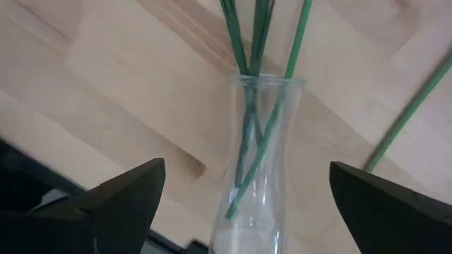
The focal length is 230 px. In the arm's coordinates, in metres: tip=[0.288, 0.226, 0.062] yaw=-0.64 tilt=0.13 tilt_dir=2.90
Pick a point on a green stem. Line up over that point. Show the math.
Green stem: at (433, 80)
Spot straight below the gripper: (252, 116)
Gap right in the picture: about 0.120 m
Gap up in the picture: about 0.030 m
Picture right, in the arm's axes = (cos(yaw), sin(yaw)) = (cos(-0.64), sin(-0.64)) = (0.802, -0.597)
Picture up, in the arm's axes = (-sin(yaw), cos(yaw)) = (0.597, 0.802)
Move = gap right * picture right + gap up * picture up = 0.120 * (0.802, -0.597) + 0.030 * (0.597, 0.802) = (0.114, -0.048) m
New position = tip + move = (0.288, 0.226) + (0.114, -0.048) = (0.402, 0.178) m
Length of the move = sqrt(0.114^2 + (-0.048)^2) = 0.124 m
Lined up to begin with (within 0.02 m)? 0.124 >= 0.02, so no
